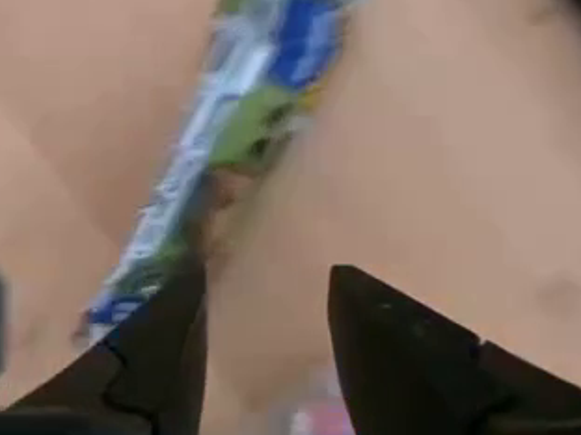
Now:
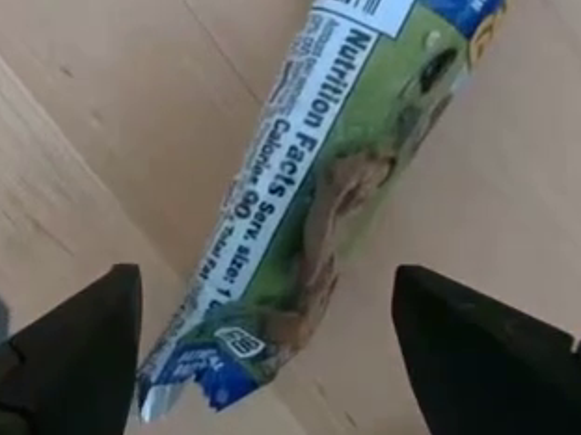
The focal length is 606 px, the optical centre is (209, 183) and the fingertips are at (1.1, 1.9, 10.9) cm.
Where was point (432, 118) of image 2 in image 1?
[278, 147]
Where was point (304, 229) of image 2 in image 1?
[193, 213]
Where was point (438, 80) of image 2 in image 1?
[278, 122]
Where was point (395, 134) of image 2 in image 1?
[253, 156]
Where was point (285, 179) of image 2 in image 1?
[178, 182]
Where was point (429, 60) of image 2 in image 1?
[272, 110]
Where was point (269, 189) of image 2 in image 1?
[168, 189]
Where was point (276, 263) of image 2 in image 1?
[174, 233]
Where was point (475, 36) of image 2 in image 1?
[306, 94]
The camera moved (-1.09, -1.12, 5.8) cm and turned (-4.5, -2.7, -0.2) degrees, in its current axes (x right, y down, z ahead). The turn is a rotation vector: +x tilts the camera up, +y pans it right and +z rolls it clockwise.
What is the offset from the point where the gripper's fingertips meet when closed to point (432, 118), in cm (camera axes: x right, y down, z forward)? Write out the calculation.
In image 1: (278, 147)
Lens distortion: small
With the camera's turn undone = (278, 147) rotated by (4.5, 2.7, 0.2) degrees = (308, 99)
Shift in x = 308 − 432 = -124 px
Pixels from centre = 308 − 209 = 99 px
Depth = (focal length × move right − pixels from centre × move ahead) / shift = (606 × (-1.09) − 99 × 5.8) / (-124) = (-660.54 − 574.2) / (-124) = -1234.74 / (-124) = 10.0 cm
Right of the camera = (x − centre x) × depth / focal length = (432 − 209) × 10.0 / 606 = 3.7 cm
Down from the camera = (y − centre y) × depth / focal length = (118 − 183) × 10.0 / 606 = -1.1 cm
From the fingertips = (right, down, depth) − fingertips = (3.7, -1.1, 10.0) − (1.1, 1.9, 10.9) = (2.6, -3.0, -0.9) cm
Is that point where the fingertips would close? no
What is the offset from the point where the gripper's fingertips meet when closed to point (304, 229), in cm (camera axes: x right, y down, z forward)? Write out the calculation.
In image 1: (193, 213)
Lens distortion: small
With the camera's turn undone = (193, 213) rotated by (4.5, 2.7, 0.2) degrees = (222, 165)
Shift in x = 222 − 304 = -82 px
Pixels from centre = 222 − 209 = 13 px
Depth = (focal length × move right − pixels from centre × move ahead) / shift = (606 × (-1.09) − 13 × 5.8) / (-82) = (-660.54 − 75.4) / (-82) = -735.94 / (-82) = 9.0 cm
Right of the camera = (x − centre x) × depth / focal length = (304 − 209) × 9.0 / 606 = 1.4 cm
Down from the camera = (y − centre y) × depth / focal length = (229 − 183) × 9.0 / 606 = 0.7 cm
From the fingertips = (right, down, depth) − fingertips = (1.4, 0.7, 9.0) − (1.1, 1.9, 10.9) = (0.3, -1.2, -1.9) cm
Is that point where the fingertips would close? maybe
